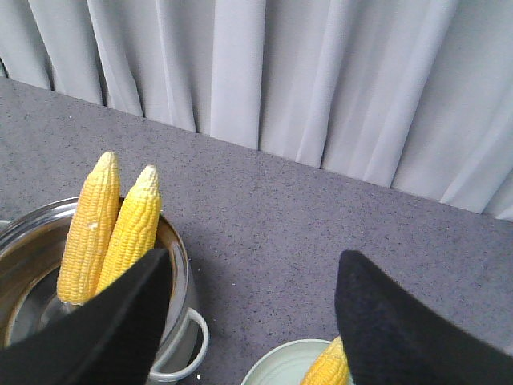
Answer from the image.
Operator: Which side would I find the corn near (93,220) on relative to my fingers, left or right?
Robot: left
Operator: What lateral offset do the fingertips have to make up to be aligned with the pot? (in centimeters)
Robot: 25.8 left
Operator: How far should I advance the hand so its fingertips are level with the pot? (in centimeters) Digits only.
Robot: 31.4
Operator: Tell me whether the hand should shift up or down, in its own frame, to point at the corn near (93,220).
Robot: down
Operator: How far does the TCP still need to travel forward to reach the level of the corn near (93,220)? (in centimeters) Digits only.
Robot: 29.7
